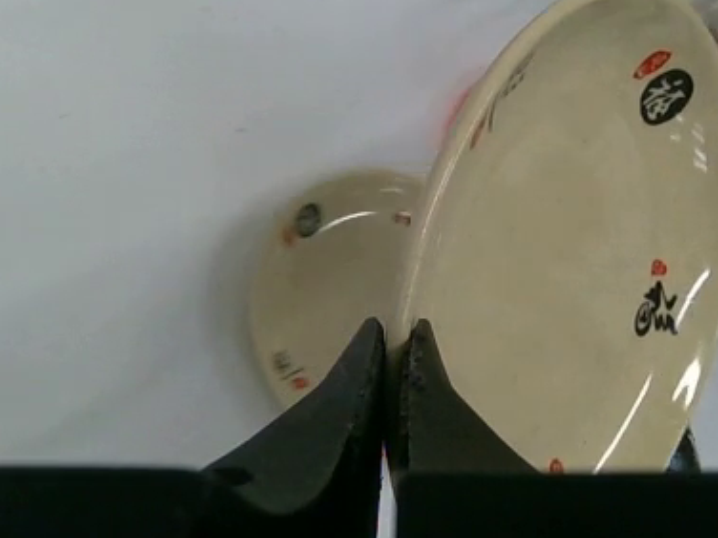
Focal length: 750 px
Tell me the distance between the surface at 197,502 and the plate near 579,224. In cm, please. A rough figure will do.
17
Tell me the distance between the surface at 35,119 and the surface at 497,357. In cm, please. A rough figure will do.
26
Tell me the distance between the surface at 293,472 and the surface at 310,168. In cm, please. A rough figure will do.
33
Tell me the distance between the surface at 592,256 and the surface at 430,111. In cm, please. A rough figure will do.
26
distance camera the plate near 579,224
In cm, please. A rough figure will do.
19
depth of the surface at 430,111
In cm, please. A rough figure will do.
44
